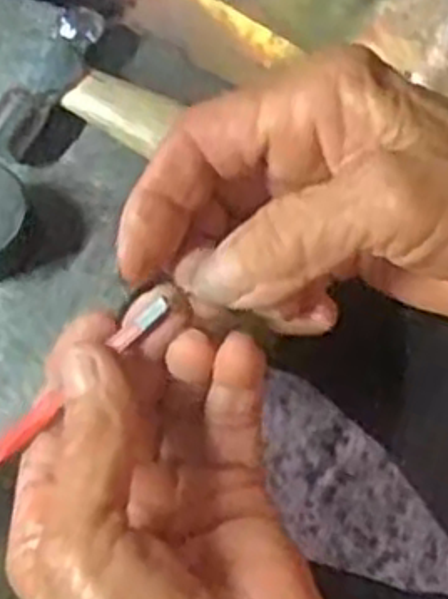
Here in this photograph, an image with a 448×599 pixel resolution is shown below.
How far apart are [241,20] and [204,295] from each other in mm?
221

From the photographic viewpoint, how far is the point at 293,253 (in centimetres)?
23.8

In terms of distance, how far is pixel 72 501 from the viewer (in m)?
0.24

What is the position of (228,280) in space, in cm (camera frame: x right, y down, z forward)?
(0.1, -0.5, 25.2)

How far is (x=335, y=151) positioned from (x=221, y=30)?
0.689ft

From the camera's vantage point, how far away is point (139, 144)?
0.35m

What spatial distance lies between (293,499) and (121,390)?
0.69 m

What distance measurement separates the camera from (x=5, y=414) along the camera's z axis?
0.33 meters

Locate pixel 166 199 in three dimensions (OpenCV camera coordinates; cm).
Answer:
(-1.5, -2.5, 25.6)

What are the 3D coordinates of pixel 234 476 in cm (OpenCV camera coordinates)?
(0.3, 4.7, 27.1)

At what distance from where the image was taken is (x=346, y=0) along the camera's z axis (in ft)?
1.45

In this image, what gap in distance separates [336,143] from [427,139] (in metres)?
0.03

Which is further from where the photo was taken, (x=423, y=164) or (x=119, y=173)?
(x=119, y=173)

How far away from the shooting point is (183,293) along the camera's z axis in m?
0.26

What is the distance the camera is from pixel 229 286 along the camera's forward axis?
252mm

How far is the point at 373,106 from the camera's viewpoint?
238 mm

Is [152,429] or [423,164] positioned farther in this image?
[152,429]

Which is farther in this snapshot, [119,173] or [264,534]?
[119,173]

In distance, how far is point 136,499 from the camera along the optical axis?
27.2 cm

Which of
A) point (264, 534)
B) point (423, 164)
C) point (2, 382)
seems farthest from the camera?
point (2, 382)

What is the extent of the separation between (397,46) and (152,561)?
0.29m

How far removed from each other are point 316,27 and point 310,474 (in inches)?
22.10

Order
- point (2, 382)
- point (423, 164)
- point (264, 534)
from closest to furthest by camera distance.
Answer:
1. point (423, 164)
2. point (264, 534)
3. point (2, 382)
